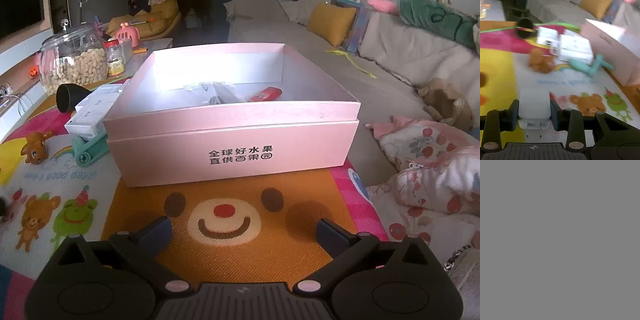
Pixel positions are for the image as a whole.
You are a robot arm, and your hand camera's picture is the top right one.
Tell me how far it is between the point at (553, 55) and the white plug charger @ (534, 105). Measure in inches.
7.2 in
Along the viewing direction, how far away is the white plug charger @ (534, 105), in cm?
The depth is 13.1 cm.
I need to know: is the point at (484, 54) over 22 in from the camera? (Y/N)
N
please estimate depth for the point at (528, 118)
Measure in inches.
Its depth is about 4.7 in.
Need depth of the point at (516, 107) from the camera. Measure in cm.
Estimated at 11.7 cm.
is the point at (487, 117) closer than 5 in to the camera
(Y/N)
Y
